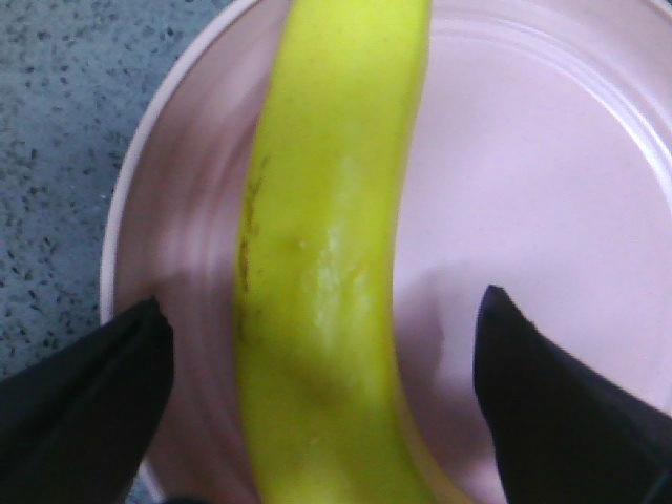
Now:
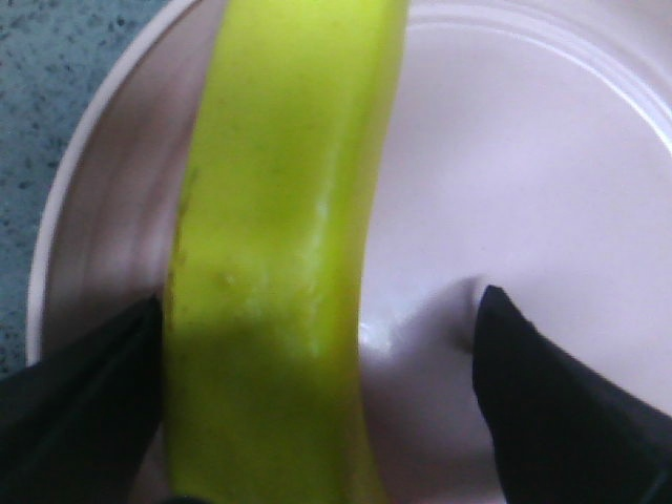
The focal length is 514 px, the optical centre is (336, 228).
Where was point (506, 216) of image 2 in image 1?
[504, 205]
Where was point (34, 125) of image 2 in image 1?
[96, 120]
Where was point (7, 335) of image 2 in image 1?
[72, 301]
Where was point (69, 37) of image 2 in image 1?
[126, 45]
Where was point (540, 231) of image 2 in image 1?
[534, 218]
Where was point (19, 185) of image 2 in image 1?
[83, 171]
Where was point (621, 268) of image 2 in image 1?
[606, 252]
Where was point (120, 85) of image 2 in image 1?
[179, 86]
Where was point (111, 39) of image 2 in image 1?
[163, 47]
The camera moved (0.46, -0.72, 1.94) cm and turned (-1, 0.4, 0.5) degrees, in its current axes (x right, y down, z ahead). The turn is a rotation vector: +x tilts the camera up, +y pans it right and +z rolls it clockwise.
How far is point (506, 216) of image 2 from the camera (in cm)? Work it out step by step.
Same point in image 1: (504, 205)
Lens distortion: small
Corrected for the turn = (504, 205) rotated by (1, -0.4, -0.5) degrees = (500, 195)
Parallax in y = 195 - 216 = -21 px
Pixels from centre = 195 - 228 = -33 px
Depth = (focal length * move down - pixels from centre * move ahead) / parallax = (514 * (-0.72) - (-33) * 1.94) / (-21) = (-370.08 - (-64.02)) / (-21) = -306.06 / (-21) = 14.6 cm
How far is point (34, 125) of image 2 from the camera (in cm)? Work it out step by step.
Same point in image 1: (96, 120)
Lens distortion: small
Corrected for the turn = (96, 120) rotated by (1, -0.4, -0.5) degrees = (90, 112)
Parallax in x = 90 - 34 = 56 px
Pixels from centre = 90 - 336 = -246 px
Depth = (focal length * move right - pixels from centre * move ahead) / parallax = (514 * 0.46 - (-246) * 1.94) / 56 = (236.44 - (-477.24)) / 56 = 713.68 / 56 = 12.7 cm
